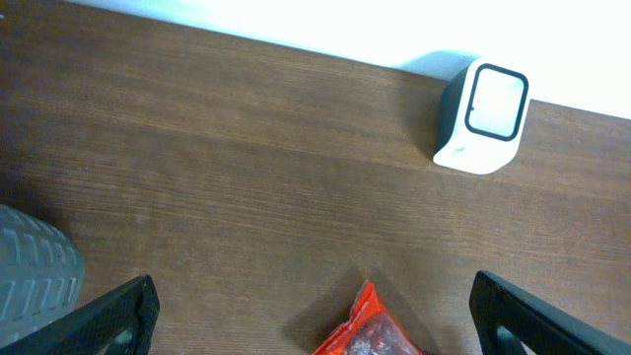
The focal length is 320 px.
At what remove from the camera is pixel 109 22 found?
1.318 ft

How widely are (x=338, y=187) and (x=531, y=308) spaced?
0.329 meters

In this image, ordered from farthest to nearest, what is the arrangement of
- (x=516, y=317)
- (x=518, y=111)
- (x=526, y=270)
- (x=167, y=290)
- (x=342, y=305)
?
(x=526, y=270), (x=518, y=111), (x=342, y=305), (x=167, y=290), (x=516, y=317)

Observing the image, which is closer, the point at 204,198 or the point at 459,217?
the point at 204,198

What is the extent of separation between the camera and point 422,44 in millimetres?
419

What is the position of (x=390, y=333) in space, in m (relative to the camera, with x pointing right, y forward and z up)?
(0.077, 0.334, -0.163)

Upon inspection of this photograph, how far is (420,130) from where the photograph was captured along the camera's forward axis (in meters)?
0.444

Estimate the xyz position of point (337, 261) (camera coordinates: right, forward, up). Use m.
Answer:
(0.024, 0.376, -0.098)

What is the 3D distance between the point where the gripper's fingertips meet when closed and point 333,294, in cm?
28.8

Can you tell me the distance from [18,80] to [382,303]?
49.1 centimetres

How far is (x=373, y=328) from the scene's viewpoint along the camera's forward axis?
1.091 ft

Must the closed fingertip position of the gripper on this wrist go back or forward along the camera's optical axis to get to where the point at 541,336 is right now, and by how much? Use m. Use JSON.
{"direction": "back", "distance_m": 0.029}

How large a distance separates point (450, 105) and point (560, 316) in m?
0.397

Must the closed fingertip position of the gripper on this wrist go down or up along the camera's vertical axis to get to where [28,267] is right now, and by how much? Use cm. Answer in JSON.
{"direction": "down", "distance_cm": 3.0}

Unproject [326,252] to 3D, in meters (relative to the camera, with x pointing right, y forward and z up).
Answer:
(0.011, 0.376, -0.087)

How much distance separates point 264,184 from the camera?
1.260 feet

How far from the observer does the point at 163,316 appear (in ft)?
1.075

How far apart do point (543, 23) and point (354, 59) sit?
0.745 feet

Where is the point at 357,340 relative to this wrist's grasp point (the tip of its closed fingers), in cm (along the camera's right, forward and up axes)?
(4.2, 23.0, -13.2)

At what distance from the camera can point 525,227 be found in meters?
0.435

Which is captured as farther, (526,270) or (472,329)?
(526,270)

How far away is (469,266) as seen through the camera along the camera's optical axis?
0.405 m

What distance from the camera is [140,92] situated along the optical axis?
386 millimetres

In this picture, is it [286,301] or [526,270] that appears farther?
[526,270]

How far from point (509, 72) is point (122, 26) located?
0.485 meters

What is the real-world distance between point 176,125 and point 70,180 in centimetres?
12.6

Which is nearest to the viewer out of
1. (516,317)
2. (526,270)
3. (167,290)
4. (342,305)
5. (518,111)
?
(516,317)
